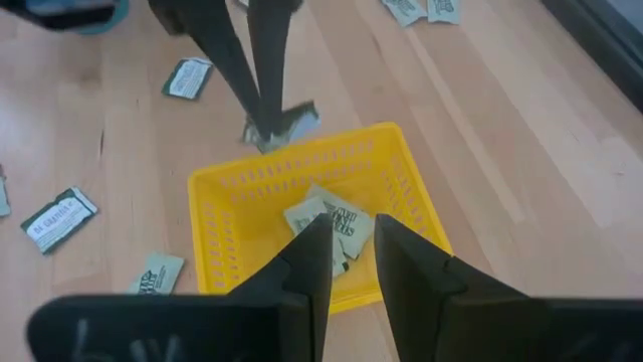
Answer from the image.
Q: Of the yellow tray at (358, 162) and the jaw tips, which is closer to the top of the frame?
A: The yellow tray at (358, 162) is nearer the top of the frame than the jaw tips.
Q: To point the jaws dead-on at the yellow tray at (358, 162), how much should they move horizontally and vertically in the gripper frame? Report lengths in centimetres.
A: Shift 1.8 cm right and 2.1 cm down.
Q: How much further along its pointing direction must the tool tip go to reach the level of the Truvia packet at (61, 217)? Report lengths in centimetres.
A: Close to 15.0 cm.
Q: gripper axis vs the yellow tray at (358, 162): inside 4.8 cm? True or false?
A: true
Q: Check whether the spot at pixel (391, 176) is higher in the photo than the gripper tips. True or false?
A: True.
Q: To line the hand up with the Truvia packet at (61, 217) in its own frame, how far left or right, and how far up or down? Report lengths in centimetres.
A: Move 23.3 cm left and 7.1 cm down.
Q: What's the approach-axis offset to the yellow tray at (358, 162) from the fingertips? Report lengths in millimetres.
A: Roughly 149 mm ahead of the tips.
